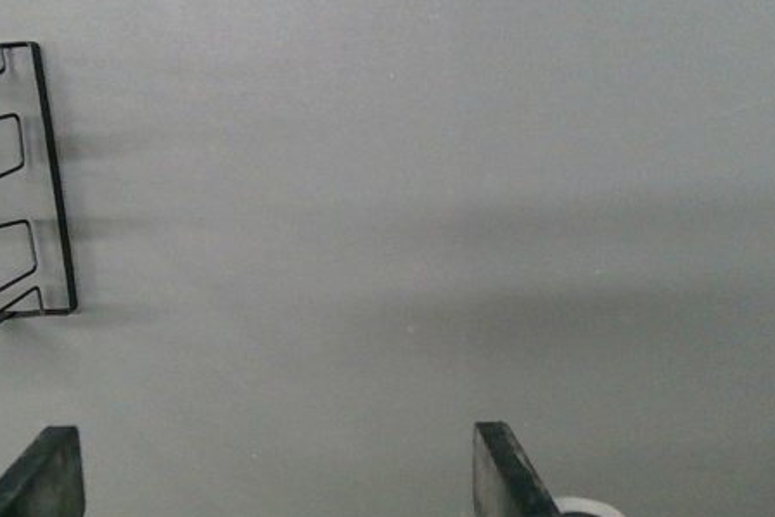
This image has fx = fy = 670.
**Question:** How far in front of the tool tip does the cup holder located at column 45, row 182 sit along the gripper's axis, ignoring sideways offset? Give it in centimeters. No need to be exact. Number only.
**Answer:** 39

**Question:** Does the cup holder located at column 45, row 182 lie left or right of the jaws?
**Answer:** left

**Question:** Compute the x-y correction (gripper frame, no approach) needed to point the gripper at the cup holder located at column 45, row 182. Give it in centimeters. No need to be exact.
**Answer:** left by 22; up by 5

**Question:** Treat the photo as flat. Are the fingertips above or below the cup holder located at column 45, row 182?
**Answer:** below

